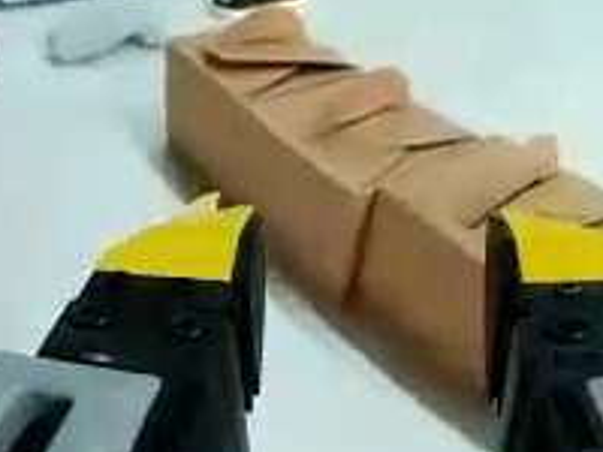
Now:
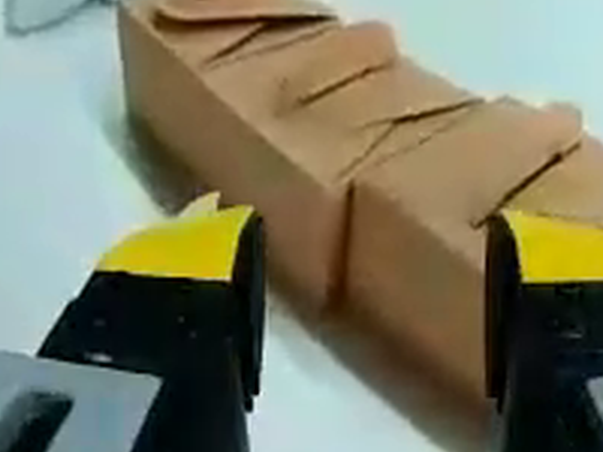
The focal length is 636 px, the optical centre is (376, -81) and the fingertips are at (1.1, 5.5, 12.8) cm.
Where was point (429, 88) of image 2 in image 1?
[435, 125]
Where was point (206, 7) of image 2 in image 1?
[249, 51]
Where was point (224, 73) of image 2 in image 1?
[268, 105]
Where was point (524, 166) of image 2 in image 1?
[512, 185]
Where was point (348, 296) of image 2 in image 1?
[361, 293]
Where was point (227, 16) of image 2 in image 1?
[268, 60]
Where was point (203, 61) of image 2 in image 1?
[250, 95]
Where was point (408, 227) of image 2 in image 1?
[424, 229]
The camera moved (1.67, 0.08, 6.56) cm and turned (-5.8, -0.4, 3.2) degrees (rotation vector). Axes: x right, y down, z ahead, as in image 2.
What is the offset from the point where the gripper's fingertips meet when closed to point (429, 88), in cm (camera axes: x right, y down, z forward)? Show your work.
Same point in image 1: (435, 125)
Lens distortion: too large to triangulate
Depth ≈ 27.7 cm
Right of the camera ≈ 2.4 cm
Down from the camera ≈ 7.6 cm
From the fingertips = (right, down, depth) − fingertips = (2.4, 7.6, 27.7) − (1.1, 5.5, 12.8) = (1.3, 2.1, 14.9) cm
Between the fingers? no
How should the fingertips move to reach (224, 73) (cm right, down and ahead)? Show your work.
Same point in image 1: (268, 105)
Lens distortion: small
Without the rotation = (268, 105) rotated by (5.8, 0.4, -3.2) degrees = (284, 42)
Disparity in x = 284 − 224 = 60 px
Pixels from centre = 284 − 376 = -92 px
Depth = (focal length × move right − pixels from centre × move ahead) / disparity = (636 × 1.67 − (-92) × 6.56) / 60 = (1062.12 − (-603.52)) / 60 = 1665.64 / 60 = 27.8 cm
Right of the camera ≈ -6.9 cm
Down from the camera ≈ 7.0 cm
From the fingertips = (right, down, depth) − fingertips = (-6.9, 7.0, 27.8) − (1.1, 5.5, 12.8) = (-8.0, 1.5, 15.0) cm
Between the fingers? no
